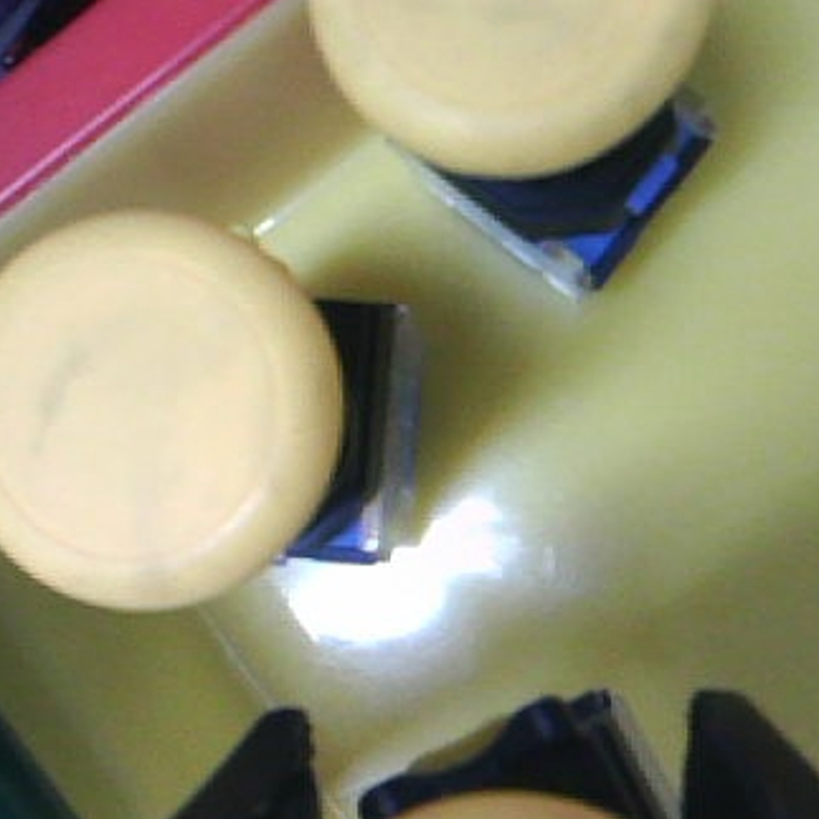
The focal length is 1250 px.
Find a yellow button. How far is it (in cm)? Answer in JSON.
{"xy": [143, 404], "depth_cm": 11.9}
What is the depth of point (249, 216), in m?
0.193
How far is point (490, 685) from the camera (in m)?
0.190
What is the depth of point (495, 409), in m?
0.191
